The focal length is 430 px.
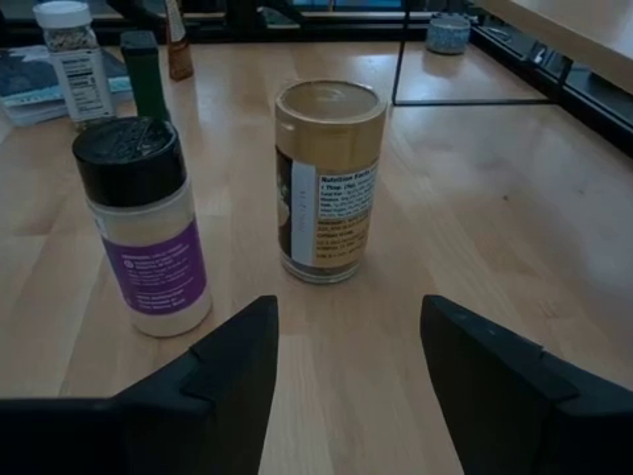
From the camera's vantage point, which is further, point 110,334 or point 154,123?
point 110,334

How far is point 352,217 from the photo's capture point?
245 millimetres

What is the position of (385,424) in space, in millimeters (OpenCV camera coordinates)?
(34, 91, 208)

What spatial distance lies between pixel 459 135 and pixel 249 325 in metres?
0.414

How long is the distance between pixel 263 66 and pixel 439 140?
279 millimetres

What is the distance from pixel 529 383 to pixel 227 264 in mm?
243

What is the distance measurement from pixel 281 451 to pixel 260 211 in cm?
18.3

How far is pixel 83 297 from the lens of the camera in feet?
0.853

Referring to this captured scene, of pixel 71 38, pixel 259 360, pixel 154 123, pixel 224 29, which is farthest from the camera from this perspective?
pixel 224 29

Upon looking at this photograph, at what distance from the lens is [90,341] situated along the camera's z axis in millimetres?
236

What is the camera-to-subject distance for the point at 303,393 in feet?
0.715

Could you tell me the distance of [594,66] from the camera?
0.196 meters

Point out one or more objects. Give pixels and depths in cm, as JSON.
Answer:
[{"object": "white shaker", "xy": [145, 226], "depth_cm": 18.7}, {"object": "tan cylindrical jar", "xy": [330, 184], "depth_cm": 22.7}]

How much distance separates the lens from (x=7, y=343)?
23.2cm

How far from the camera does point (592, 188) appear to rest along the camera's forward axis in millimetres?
379

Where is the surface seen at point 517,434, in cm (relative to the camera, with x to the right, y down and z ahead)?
(3.1, 3.0, 6.5)

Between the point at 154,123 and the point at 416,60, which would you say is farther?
the point at 416,60

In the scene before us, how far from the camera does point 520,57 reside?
0.589 meters
